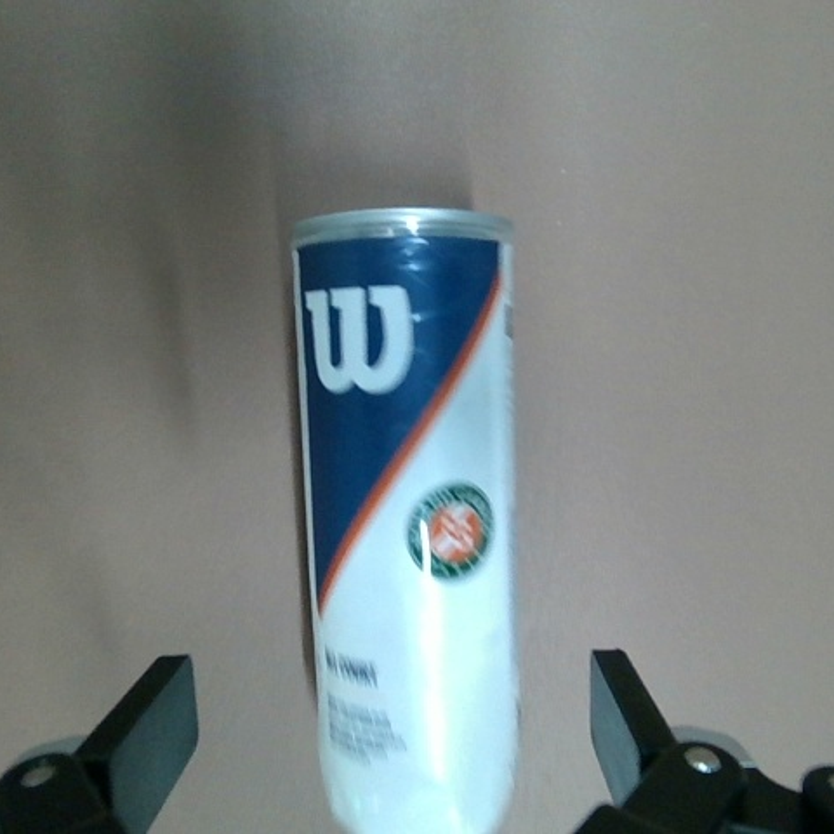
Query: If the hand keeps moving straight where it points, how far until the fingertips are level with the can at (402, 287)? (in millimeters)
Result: 32 mm ahead.
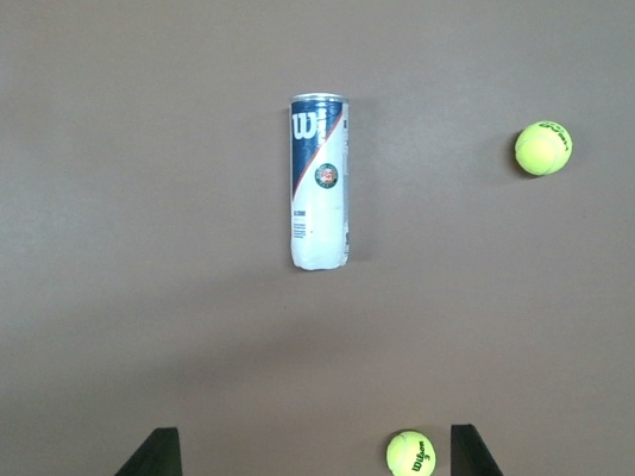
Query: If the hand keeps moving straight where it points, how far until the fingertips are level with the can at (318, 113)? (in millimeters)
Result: 404 mm ahead.
